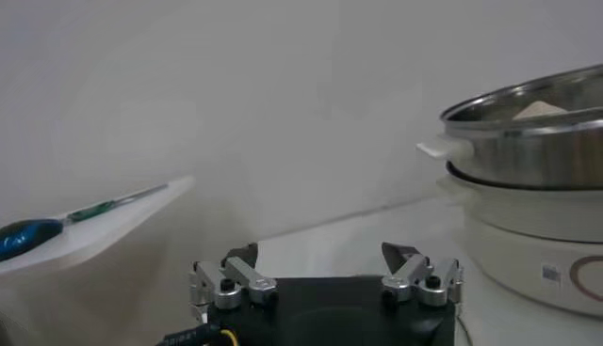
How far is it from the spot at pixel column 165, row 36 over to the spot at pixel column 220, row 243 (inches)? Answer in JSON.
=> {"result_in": 19.1}
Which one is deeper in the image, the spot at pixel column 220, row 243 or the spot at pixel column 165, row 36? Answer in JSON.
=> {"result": "spot at pixel column 220, row 243"}
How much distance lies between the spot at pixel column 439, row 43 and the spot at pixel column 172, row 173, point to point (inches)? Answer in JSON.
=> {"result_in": 25.6}
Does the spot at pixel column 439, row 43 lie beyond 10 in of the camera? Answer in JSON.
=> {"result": true}
